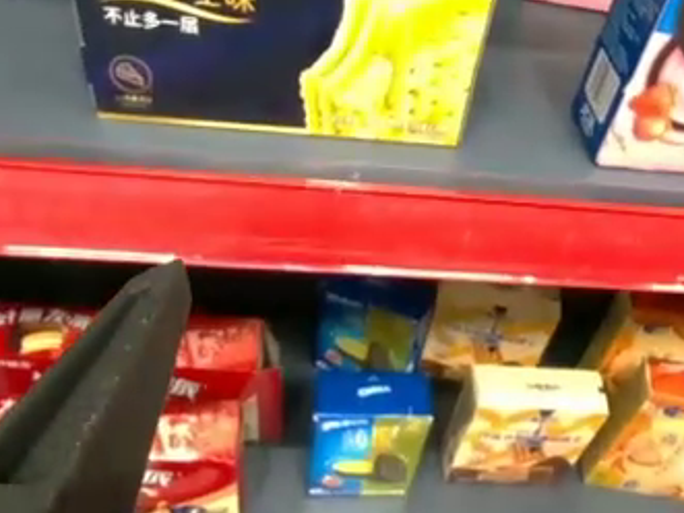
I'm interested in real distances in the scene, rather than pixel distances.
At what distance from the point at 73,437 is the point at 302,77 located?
202 mm

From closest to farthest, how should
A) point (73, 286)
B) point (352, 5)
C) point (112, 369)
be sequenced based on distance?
point (112, 369), point (352, 5), point (73, 286)

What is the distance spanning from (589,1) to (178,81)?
0.256 metres

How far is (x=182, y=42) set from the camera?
25.4 centimetres

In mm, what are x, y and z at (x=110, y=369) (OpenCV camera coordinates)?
(-31, 16, 94)

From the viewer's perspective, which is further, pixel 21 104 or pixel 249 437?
pixel 249 437

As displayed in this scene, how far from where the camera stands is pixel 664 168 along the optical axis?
0.294m

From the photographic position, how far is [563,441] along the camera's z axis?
54.1 centimetres

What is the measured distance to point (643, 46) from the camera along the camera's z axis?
0.256 m

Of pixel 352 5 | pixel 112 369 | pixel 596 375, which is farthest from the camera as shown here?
pixel 596 375

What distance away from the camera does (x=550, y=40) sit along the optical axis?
14.40 inches

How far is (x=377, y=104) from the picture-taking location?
27.2 centimetres

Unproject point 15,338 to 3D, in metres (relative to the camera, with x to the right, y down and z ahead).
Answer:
(-0.248, 0.063, 0.534)

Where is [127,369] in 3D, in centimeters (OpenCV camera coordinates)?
(-2.9, 1.6, 9.5)

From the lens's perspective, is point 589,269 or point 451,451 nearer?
point 589,269

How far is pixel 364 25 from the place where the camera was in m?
0.250

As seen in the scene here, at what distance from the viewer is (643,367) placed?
1.712 ft

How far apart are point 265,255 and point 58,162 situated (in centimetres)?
8.3

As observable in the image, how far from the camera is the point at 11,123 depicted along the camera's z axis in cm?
27.0

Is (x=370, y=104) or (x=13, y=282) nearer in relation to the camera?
(x=370, y=104)

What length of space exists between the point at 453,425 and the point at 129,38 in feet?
1.357
